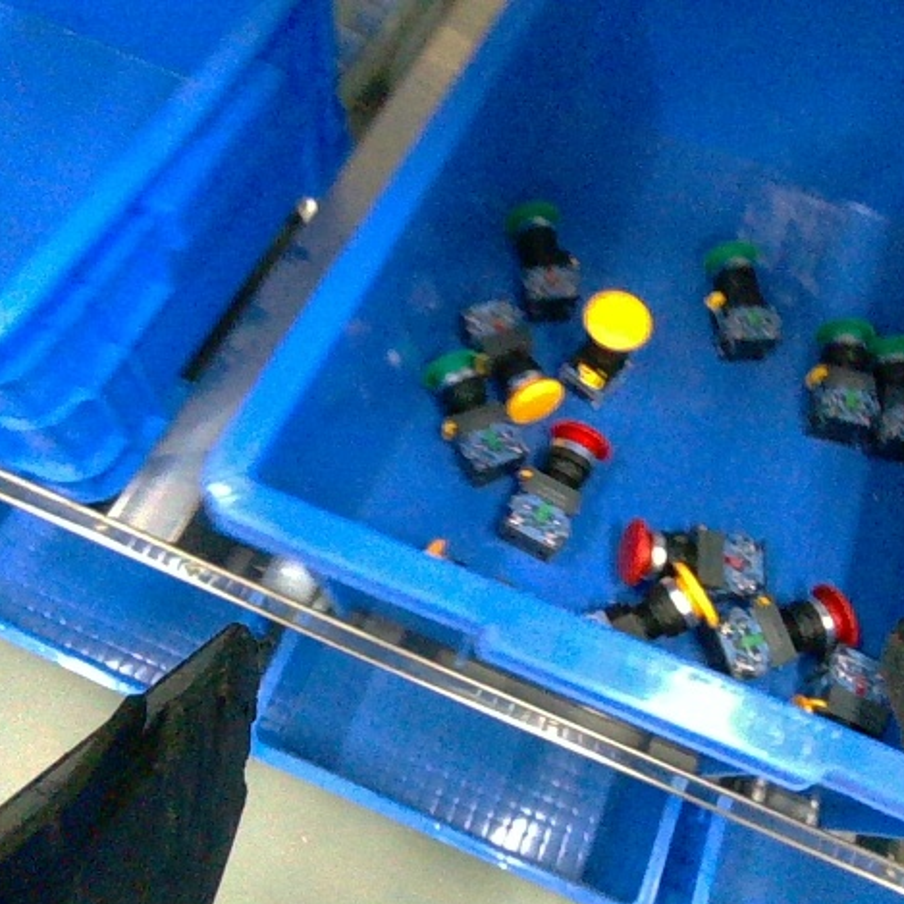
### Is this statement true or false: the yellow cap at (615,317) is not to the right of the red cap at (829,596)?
true

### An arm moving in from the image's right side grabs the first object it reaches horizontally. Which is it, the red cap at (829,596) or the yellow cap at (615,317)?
the red cap

